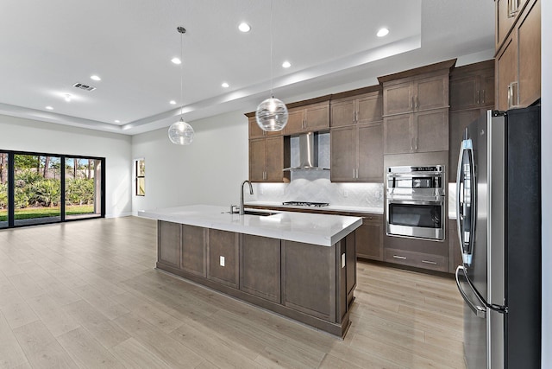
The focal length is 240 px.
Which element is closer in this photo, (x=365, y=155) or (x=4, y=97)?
(x=365, y=155)

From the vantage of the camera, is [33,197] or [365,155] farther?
[33,197]

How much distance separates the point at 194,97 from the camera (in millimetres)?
5848

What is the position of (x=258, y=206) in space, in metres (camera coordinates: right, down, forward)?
(-0.36, 0.46, 5.02)

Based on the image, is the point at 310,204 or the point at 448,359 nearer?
the point at 448,359

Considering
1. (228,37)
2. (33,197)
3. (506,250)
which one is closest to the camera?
(506,250)

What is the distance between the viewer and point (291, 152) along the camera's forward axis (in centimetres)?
530

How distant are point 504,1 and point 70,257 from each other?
651 centimetres

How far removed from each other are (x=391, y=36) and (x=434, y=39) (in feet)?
1.72

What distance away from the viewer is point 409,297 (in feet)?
9.09

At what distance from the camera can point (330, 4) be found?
109 inches

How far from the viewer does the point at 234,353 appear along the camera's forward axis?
6.19 feet

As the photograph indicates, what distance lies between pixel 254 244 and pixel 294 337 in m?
0.91

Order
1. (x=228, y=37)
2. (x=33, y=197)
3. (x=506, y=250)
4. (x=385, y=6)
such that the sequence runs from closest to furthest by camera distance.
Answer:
1. (x=506, y=250)
2. (x=385, y=6)
3. (x=228, y=37)
4. (x=33, y=197)

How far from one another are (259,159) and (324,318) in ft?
12.4

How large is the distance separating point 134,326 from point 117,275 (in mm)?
1509

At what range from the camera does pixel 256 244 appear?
8.32ft

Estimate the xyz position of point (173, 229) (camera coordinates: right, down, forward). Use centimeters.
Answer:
(-141, 62, 337)

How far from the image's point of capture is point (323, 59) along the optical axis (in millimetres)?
4016

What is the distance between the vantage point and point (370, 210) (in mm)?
4047

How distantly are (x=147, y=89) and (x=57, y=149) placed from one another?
4.66 meters

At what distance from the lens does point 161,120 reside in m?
7.30

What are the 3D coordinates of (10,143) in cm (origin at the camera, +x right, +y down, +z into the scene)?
(-729, -111, 671)
